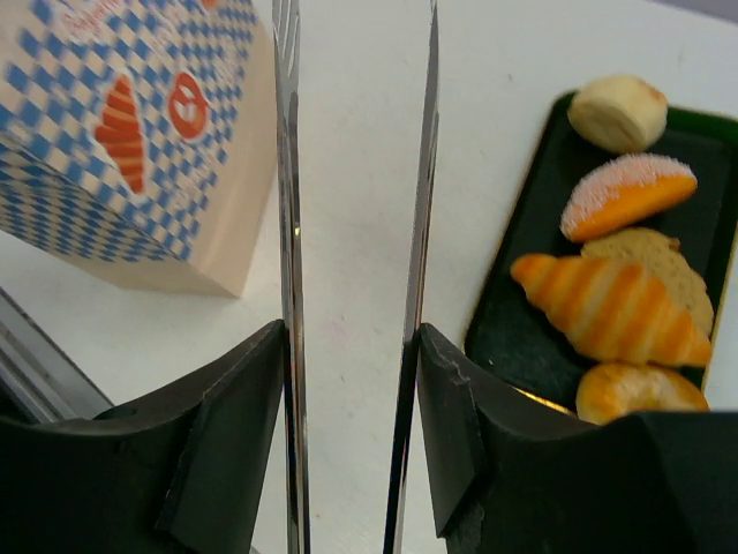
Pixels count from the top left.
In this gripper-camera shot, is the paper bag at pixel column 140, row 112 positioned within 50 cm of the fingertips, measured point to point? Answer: yes
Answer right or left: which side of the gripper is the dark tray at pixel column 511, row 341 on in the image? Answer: right
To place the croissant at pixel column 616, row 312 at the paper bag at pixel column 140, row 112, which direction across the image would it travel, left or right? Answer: left
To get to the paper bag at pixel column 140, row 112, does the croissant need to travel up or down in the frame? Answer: up
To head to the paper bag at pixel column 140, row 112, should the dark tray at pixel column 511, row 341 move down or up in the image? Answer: up
